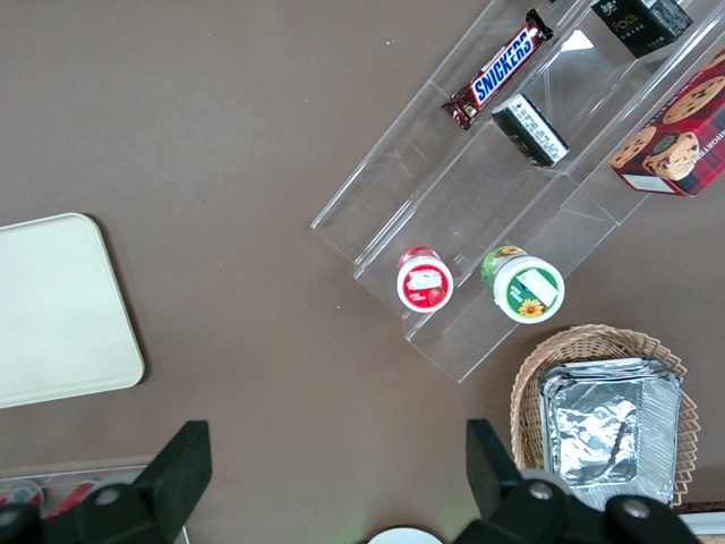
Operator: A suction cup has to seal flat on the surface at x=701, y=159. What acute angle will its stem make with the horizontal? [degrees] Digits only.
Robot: 88
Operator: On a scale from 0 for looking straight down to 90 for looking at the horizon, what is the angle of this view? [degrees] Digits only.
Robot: 13
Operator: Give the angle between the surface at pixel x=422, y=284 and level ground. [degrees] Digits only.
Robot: 2
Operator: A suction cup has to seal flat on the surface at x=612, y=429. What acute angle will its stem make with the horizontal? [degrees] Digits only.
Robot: 84
